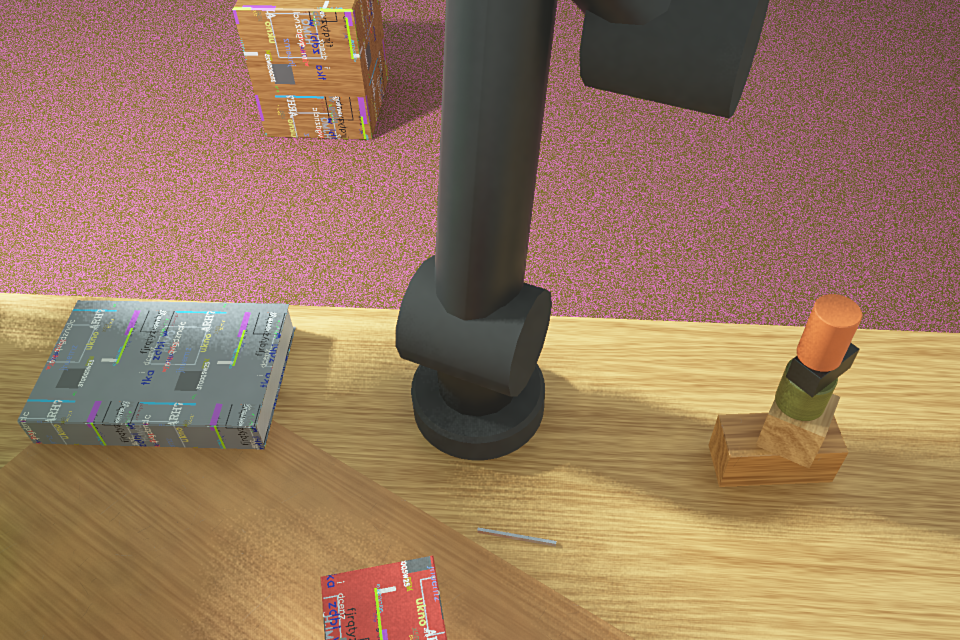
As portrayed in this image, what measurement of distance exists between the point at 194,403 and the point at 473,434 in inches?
9.91

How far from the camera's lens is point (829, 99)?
239.7cm

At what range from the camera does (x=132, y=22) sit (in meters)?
2.79

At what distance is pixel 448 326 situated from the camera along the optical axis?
650 millimetres

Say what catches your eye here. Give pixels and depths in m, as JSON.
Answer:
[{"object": "cylinder", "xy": [828, 332], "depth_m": 0.574}]

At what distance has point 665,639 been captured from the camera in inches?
24.76

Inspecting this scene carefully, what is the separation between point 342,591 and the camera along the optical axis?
438 mm

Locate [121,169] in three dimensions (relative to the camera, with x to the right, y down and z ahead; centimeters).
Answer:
(-97.2, -40.8, 226.1)

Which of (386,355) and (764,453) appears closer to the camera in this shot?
(764,453)

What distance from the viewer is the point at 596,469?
0.73m

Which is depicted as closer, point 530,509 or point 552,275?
point 530,509

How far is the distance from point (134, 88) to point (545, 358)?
2170mm

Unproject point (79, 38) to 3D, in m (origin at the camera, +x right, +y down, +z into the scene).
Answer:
(-1.312, -0.922, 2.731)

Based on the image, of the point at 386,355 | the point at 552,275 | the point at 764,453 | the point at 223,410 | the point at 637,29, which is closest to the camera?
the point at 637,29

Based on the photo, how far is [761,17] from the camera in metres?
0.54

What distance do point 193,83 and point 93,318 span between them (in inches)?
75.93

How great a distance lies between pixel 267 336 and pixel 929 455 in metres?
0.61

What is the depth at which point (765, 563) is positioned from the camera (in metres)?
0.67
